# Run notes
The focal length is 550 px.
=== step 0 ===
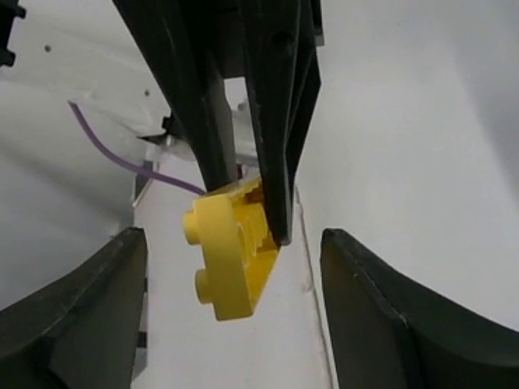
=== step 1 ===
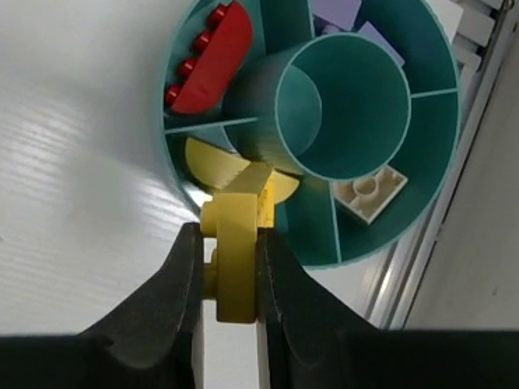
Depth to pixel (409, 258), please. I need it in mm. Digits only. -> 404
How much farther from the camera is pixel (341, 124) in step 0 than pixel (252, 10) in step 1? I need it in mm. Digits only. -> 275
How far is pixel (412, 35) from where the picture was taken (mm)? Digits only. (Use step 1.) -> 280
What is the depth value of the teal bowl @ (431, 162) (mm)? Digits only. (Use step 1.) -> 280
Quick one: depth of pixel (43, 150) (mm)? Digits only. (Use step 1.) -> 305
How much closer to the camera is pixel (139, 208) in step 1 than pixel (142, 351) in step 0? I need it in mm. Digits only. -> 687
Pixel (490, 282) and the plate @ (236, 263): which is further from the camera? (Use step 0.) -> pixel (490, 282)
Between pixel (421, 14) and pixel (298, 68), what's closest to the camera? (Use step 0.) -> pixel (298, 68)
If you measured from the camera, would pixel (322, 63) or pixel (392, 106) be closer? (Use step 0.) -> pixel (392, 106)
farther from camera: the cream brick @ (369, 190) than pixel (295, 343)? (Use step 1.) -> Yep
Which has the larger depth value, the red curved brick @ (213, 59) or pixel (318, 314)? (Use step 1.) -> red curved brick @ (213, 59)
